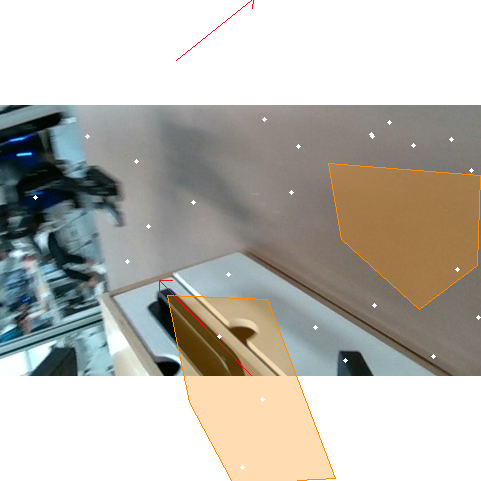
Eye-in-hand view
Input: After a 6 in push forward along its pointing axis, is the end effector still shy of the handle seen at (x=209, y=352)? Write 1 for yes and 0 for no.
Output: 1
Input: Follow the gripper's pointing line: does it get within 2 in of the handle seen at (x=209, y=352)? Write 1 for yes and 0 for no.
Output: 0
